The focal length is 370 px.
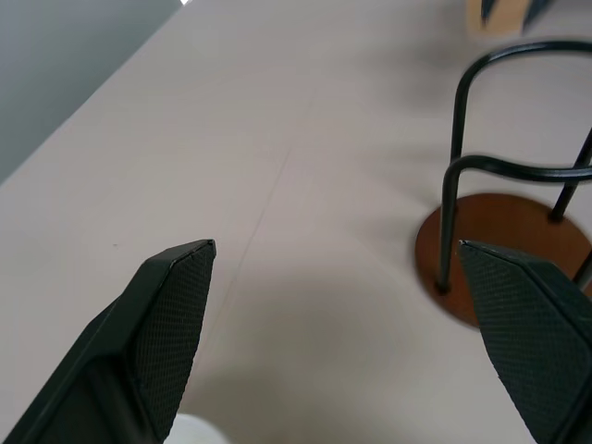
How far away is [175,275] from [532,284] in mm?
72

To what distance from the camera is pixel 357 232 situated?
27.7 cm

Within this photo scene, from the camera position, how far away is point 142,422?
0.210 feet

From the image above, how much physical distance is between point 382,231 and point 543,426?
207 millimetres

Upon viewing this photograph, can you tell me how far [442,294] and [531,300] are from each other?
0.16m

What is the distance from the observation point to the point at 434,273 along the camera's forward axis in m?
0.24

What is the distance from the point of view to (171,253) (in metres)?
0.08

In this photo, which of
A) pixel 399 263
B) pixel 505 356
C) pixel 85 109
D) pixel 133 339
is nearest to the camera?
pixel 133 339

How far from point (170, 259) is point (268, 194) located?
0.26m

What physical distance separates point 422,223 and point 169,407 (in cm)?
22.9

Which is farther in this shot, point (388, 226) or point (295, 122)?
point (295, 122)

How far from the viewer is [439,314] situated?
0.724 feet

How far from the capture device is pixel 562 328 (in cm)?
6.4

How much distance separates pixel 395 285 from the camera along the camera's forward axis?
0.800ft

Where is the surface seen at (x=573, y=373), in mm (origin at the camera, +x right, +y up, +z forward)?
(47, -26, 61)

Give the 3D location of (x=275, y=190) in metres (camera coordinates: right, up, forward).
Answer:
(-0.019, 0.030, 0.333)

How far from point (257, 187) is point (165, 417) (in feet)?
0.92

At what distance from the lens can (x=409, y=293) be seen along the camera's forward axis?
238mm

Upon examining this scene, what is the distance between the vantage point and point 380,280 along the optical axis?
24.9 cm

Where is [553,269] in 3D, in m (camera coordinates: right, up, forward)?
(0.053, -0.010, 0.075)

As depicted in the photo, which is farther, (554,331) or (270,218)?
(270,218)

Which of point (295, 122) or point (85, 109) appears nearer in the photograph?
point (295, 122)

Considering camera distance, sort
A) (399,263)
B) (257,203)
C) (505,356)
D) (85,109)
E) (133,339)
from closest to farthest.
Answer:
1. (133,339)
2. (505,356)
3. (399,263)
4. (257,203)
5. (85,109)
